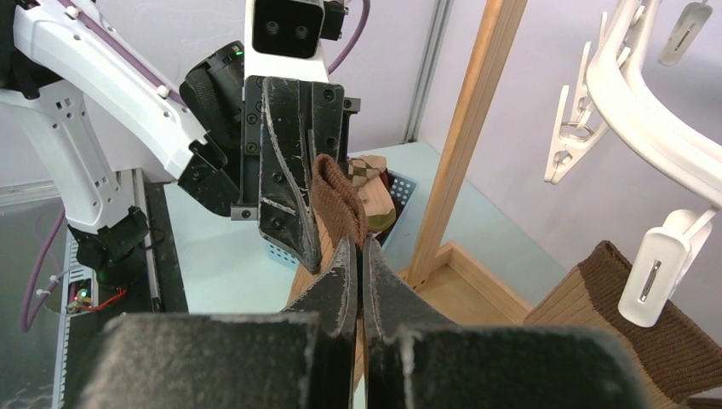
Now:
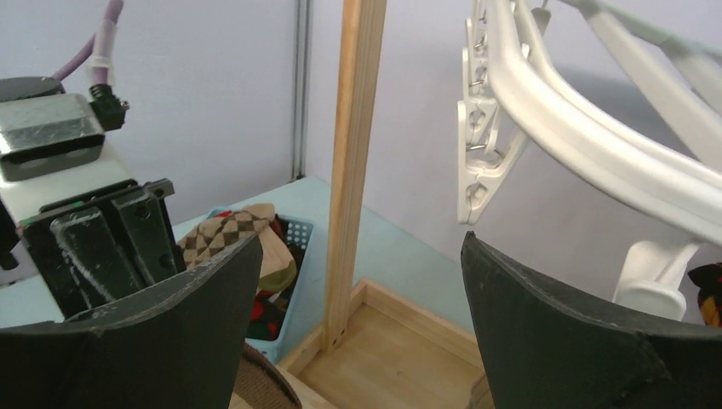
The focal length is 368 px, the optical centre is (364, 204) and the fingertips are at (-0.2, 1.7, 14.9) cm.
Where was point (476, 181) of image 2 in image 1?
[565, 150]
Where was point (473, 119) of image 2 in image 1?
[582, 104]
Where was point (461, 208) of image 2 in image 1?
[548, 169]
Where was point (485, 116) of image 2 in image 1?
[590, 102]
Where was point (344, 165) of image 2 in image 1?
[459, 130]
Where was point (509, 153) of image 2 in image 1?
[596, 132]
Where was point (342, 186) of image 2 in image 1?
[454, 148]
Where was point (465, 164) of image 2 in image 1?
[558, 135]
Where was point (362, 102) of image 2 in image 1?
[488, 78]
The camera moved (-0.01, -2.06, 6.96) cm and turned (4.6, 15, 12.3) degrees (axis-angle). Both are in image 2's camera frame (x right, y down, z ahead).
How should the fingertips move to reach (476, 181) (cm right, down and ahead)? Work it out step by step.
Same point in image 1: (565, 150)
Lens distortion: small
Without the rotation = (565, 150) rotated by (-4.6, -15, -12.3) degrees = (441, 156)
Shift in x = 441 - 476 = -35 px
Pixels from centre = 441 - 364 = 77 px
Depth = (focal length * move right - pixels from centre * move ahead) / shift = (368 * (-0.01) - 77 * 6.96) / (-35) = (-3.68 - 535.92) / (-35) = -539.6 / (-35) = 15.4 cm
Right of the camera = (x - centre x) * depth / focal length = (476 - 364) * 15.4 / 368 = 4.7 cm
Down from the camera = (y - centre y) * depth / focal length = (181 - 204) * 15.4 / 368 = -1.0 cm
Offset = (right, down, depth) - fingertips = (4.7, -1.0, 15.4) - (-0.2, 1.7, 14.9) = (4.9, -2.7, 0.5) cm
Would closing now pinch that exact spot? no
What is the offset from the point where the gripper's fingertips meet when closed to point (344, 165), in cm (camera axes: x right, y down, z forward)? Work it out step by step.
Same point in image 1: (459, 130)
Lens distortion: small, but the parallax is too slight for a reliable depth
Depth by eye ≈ 38.0 cm
Right of the camera = (x - centre x) * depth / focal length = (344 - 364) * 38.0 / 368 = -2.1 cm
Down from the camera = (y - centre y) * depth / focal length = (165 - 204) * 38.0 / 368 = -4.0 cm
Offset = (right, down, depth) - fingertips = (-2.1, -4.0, 38.0) - (-0.2, 1.7, 14.9) = (-1.9, -5.7, 23.1) cm
Would closing now pinch that exact spot? no
